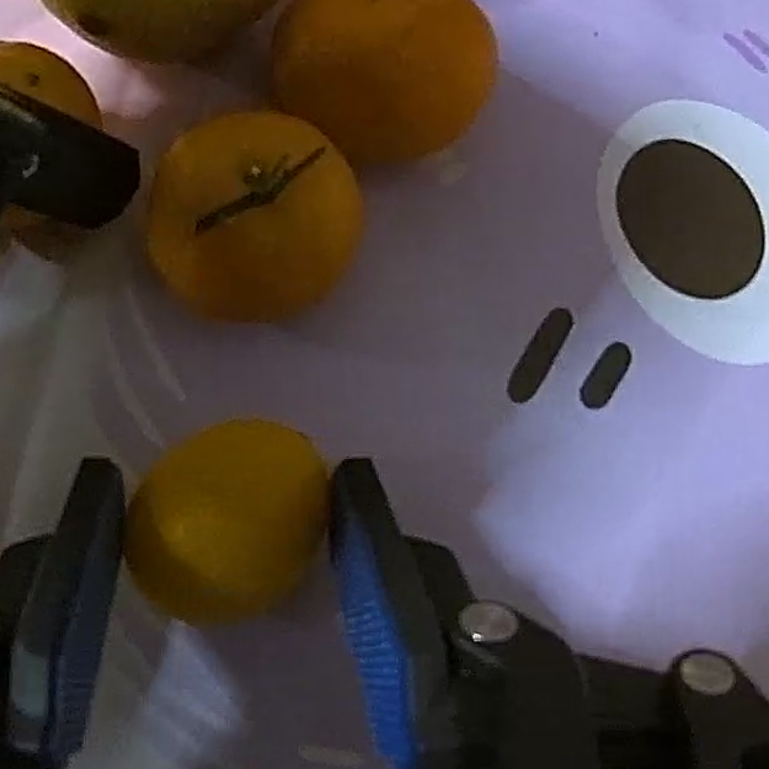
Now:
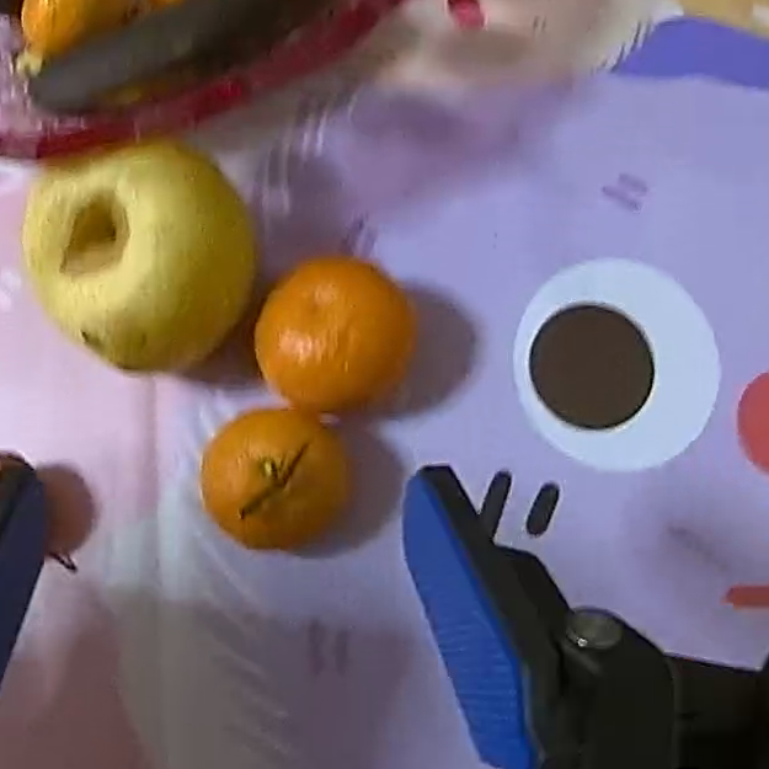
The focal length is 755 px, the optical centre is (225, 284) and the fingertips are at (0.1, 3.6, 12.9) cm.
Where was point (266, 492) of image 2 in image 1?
[241, 203]
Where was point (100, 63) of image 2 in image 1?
out of view
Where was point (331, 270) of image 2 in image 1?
out of view
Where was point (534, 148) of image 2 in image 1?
out of view
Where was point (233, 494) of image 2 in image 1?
[193, 192]
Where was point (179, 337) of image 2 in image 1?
out of view
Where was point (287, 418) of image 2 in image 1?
[297, 129]
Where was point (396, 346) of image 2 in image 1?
[466, 86]
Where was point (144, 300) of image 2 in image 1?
out of view
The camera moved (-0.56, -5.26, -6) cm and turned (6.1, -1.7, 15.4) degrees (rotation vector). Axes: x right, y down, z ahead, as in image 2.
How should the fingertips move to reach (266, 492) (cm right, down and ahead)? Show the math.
Match in image 1: (241, 203)
Lens distortion: small
Corrected for the turn = (241, 203) rotated by (-6.1, 1.7, -15.4) degrees = (252, 278)
Parallax in y = 278 - 492 = -214 px
Pixels from centre = 278 - 284 = -6 px
Depth = (focal length * move down - pixels from centre * move ahead) / parallax = (755 * (-5.26) - (-6) * (-6)) / (-214) = (-3971.3 - 36) / (-214) = -4007.3 / (-214) = 18.7 cm
Right of the camera ≈ 1.1 cm
Down from the camera ≈ 5.3 cm
Offset = (right, down, depth) - fingertips = (1.1, 5.3, 18.7) - (0.1, 3.6, 12.9) = (1.0, 1.7, 5.8) cm
Between the fingers? no
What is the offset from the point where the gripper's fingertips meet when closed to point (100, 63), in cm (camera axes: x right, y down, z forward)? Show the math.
Match in image 1: out of view, so can't triangulate
Estimated depth ≈ 24.1 cm
Right of the camera ≈ -4.2 cm
Down from the camera ≈ -7.4 cm
Offset = (right, down, depth) - fingertips = (-4.2, -7.4, 24.1) - (0.1, 3.6, 12.9) = (-4.3, -11.0, 11.2) cm
Between the fingers? no
